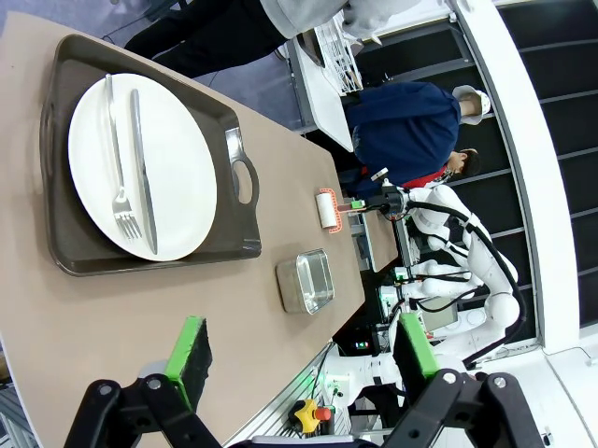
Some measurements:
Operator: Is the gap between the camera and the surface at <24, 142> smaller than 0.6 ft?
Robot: no
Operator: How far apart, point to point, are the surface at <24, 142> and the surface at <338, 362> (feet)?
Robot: Looks like 3.7 ft.
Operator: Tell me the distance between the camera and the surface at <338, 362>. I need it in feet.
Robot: It's about 3.7 ft away.
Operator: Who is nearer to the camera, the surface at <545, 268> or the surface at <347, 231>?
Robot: the surface at <347, 231>
